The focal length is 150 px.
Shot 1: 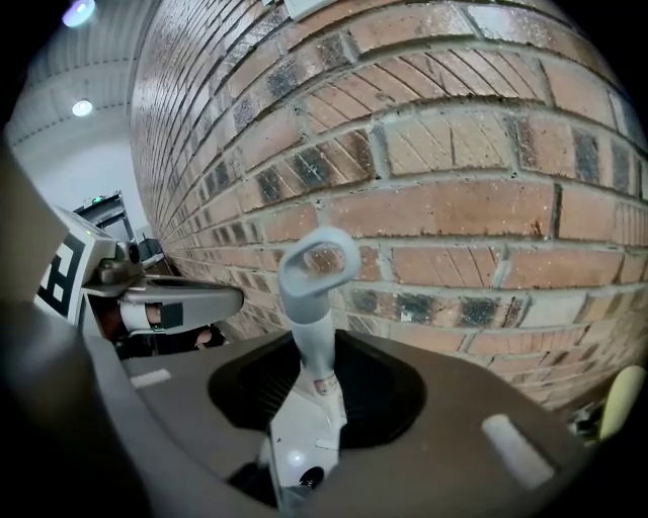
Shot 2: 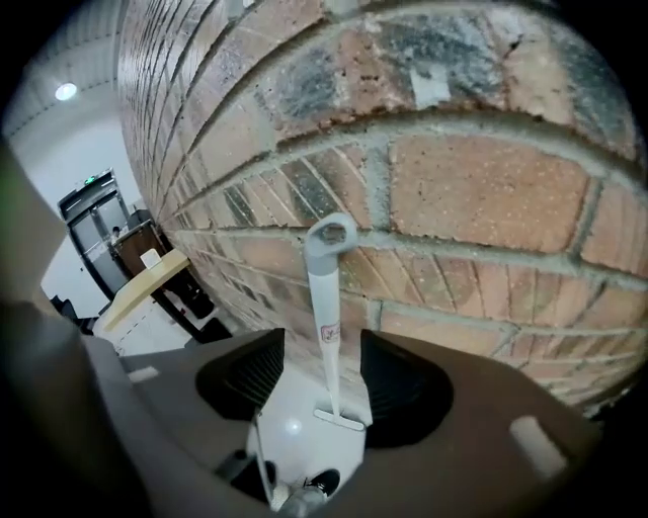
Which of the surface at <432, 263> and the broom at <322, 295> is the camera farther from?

the broom at <322, 295>

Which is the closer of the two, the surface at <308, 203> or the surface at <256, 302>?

Looks like the surface at <308, 203>.

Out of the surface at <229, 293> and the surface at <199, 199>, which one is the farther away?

The surface at <229, 293> is further.

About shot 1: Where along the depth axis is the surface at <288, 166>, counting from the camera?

16.9cm or so.

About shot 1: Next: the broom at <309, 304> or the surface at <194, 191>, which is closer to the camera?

The broom at <309, 304> is closer to the camera.

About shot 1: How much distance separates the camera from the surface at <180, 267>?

Depth: 106.2cm.

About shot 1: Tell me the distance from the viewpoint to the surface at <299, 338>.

7.8cm or so.

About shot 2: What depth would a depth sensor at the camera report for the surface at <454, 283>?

Looks like 7.9cm.

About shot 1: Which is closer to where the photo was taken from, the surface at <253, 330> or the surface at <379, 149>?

Looks like the surface at <379, 149>.

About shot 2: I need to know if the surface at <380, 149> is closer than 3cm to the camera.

No.

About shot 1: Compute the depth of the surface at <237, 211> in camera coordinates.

I'd say 26.0cm.

